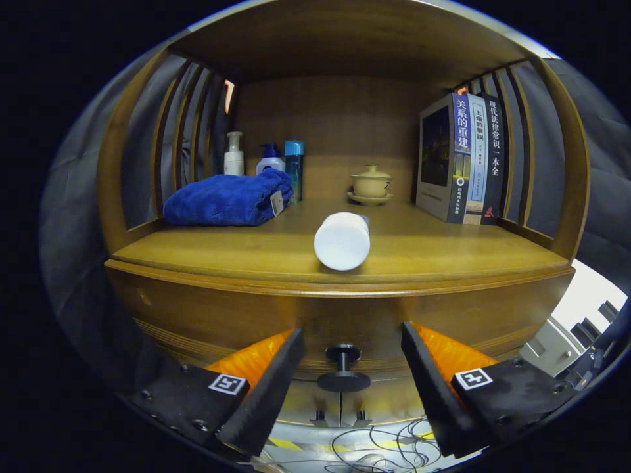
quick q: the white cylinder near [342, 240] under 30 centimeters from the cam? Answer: yes
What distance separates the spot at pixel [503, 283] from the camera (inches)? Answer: Depth: 4.6 inches.
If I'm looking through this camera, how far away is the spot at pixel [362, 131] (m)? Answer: Roughly 0.420 meters from the viewpoint.
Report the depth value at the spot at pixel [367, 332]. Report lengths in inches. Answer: The spot at pixel [367, 332] sits about 5.3 inches away.
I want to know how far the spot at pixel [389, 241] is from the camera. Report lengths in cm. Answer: 19.7 centimeters or so.
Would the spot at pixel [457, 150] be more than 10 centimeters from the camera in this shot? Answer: yes
